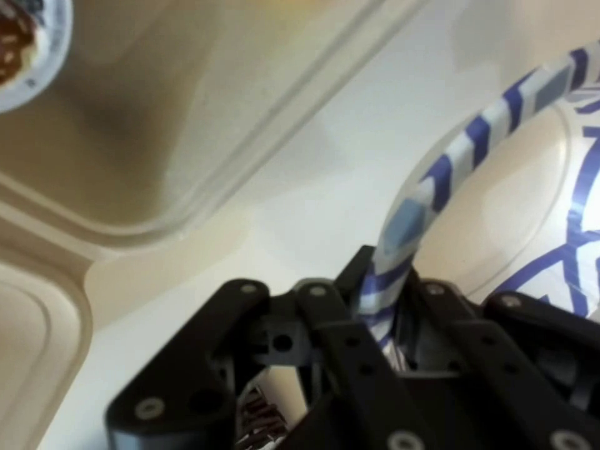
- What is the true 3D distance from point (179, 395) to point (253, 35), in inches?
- Approx. 4.6 inches
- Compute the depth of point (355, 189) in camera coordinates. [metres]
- Approx. 0.236 metres
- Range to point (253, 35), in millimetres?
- Approx. 152 millimetres
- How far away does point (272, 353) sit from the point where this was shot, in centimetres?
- Approx. 12.2 centimetres
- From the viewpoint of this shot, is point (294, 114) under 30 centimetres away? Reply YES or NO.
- YES
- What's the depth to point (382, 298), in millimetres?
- Approx. 132 millimetres
